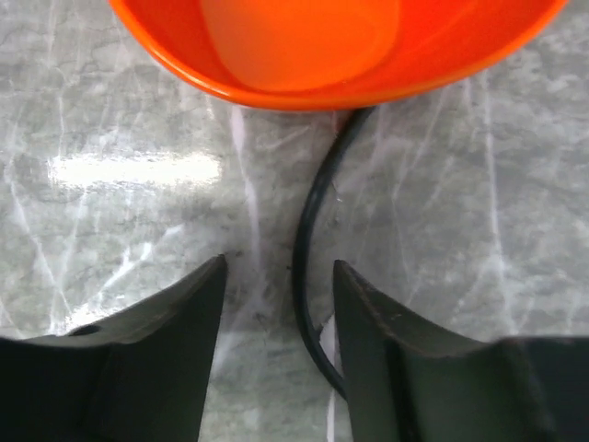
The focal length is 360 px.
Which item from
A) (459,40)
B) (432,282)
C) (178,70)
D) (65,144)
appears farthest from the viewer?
(432,282)

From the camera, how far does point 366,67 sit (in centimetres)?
14.4

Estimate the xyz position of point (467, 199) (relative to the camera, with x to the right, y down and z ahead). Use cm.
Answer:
(7.8, -1.1, 16.1)

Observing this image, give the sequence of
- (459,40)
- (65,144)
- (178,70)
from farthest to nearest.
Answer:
(65,144)
(459,40)
(178,70)

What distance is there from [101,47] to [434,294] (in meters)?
0.174

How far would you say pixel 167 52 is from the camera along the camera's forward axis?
0.072 m

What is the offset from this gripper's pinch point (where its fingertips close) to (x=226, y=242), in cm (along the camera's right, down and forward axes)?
(-2.2, -1.0, 0.3)

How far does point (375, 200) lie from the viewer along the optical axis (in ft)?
0.513

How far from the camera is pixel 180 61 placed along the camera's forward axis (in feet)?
0.240

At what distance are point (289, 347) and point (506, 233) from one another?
113mm

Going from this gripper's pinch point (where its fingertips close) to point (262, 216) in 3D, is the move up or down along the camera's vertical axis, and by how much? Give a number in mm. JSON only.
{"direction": "up", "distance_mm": 20}

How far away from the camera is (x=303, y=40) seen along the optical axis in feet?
0.462

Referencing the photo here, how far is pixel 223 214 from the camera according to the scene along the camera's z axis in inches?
5.93

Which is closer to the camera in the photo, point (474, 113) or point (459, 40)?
point (459, 40)

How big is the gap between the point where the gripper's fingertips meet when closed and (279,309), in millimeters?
23

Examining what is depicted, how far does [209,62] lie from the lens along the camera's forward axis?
0.127m

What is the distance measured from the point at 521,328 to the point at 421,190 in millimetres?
87

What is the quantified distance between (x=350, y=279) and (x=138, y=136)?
0.099 metres

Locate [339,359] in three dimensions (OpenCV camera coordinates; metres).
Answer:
(0.021, 0.063, 0.166)

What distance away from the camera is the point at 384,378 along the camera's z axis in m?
0.061

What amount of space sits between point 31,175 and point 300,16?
123 mm

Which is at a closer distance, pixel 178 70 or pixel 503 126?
pixel 178 70

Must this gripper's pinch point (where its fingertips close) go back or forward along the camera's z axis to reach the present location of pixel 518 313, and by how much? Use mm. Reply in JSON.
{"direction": "forward", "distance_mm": 23}

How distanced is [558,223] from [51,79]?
226mm

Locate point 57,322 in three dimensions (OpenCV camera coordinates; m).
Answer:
(-0.100, 0.042, 0.151)

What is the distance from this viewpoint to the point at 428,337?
0.233ft

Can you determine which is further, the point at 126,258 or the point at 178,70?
the point at 126,258
